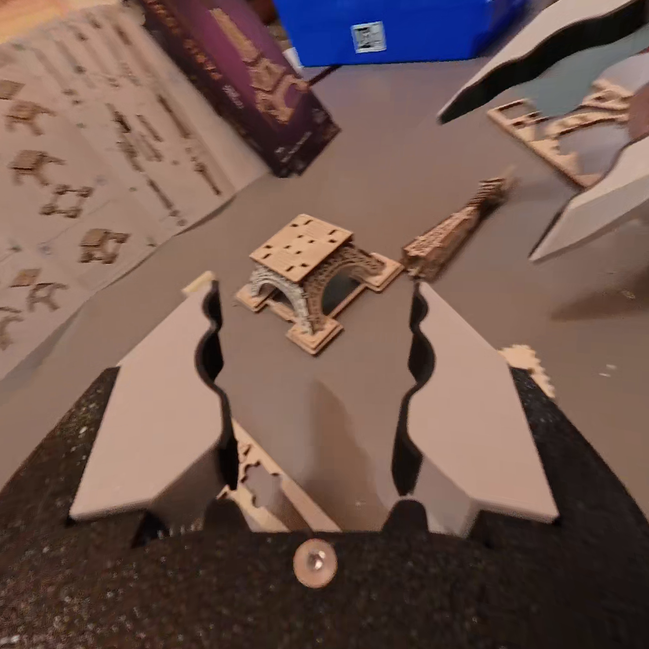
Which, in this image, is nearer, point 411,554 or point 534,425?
point 411,554

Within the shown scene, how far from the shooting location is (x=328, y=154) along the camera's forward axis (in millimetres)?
351

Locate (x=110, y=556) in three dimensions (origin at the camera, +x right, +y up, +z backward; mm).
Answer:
(-33, -35, -54)

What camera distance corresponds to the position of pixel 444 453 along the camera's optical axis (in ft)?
0.23

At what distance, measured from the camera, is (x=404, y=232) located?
253mm

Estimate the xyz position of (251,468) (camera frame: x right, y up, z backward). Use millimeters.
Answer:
(-36, -71, -176)

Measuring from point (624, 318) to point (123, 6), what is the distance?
1.337ft

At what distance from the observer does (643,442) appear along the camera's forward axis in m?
0.14

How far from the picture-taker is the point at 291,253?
21.2cm

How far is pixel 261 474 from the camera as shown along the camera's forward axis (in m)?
0.17

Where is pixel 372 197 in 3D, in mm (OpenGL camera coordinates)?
(39, 104, -288)

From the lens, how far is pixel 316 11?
0.45m

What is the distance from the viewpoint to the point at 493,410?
8.0cm

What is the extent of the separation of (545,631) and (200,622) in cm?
4.3

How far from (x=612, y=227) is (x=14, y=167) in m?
0.36

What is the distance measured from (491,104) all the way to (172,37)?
0.928 ft

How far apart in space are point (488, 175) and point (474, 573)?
281 mm

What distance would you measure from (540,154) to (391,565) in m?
0.31

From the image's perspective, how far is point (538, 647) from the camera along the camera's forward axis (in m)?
0.04
